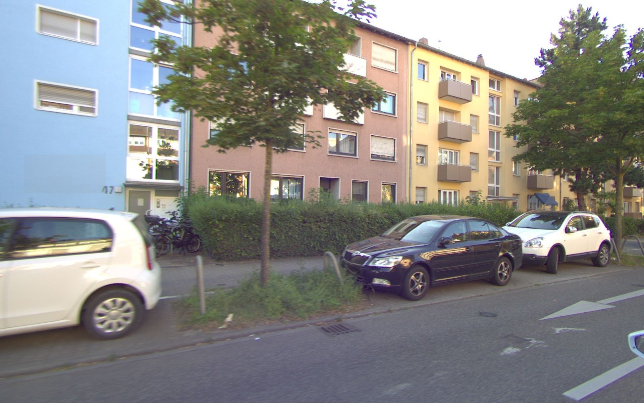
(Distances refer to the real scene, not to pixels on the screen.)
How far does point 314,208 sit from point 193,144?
27.1 feet

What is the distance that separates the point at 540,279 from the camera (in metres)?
7.76

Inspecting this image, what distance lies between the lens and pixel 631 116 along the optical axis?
937cm

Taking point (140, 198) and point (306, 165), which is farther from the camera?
point (306, 165)

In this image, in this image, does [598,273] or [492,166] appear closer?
[598,273]

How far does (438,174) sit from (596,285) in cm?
1602

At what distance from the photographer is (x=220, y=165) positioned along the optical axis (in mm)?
15869

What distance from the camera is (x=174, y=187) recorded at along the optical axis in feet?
49.5

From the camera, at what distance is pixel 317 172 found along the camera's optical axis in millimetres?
18459

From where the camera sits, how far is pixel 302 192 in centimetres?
1803

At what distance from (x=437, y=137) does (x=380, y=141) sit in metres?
4.86

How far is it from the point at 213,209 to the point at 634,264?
12.7m

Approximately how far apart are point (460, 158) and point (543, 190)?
11.2 meters

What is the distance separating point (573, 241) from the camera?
9140 mm

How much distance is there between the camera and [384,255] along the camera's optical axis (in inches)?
230

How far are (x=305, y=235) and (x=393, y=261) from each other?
448cm

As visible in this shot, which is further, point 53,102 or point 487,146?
point 487,146

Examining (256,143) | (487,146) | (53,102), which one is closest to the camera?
(256,143)

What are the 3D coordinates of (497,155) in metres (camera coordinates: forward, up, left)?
(27.12, 3.77, -14.21)

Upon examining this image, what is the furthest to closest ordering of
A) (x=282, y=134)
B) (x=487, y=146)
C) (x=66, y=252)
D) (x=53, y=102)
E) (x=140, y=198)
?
(x=487, y=146), (x=53, y=102), (x=140, y=198), (x=282, y=134), (x=66, y=252)

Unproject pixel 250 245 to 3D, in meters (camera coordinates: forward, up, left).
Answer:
(9.10, -1.10, 2.04)

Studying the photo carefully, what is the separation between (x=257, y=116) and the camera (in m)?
5.35

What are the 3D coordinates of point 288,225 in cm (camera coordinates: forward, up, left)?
(959, -61, 105)
